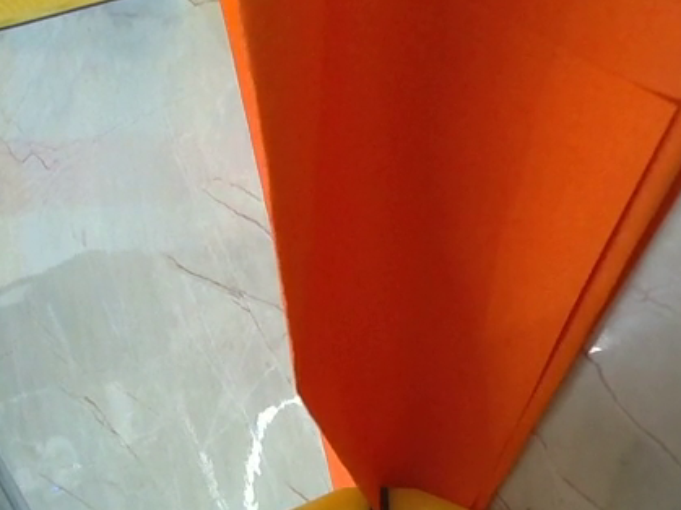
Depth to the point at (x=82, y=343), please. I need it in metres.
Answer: 0.18 metres.
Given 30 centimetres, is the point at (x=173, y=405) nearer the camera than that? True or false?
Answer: True.
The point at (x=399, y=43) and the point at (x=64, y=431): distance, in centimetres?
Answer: 19 centimetres.
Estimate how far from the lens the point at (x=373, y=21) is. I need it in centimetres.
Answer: 7 centimetres.
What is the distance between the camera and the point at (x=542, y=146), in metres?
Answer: 0.06 metres.
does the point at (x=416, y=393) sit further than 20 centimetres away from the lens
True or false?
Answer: False.
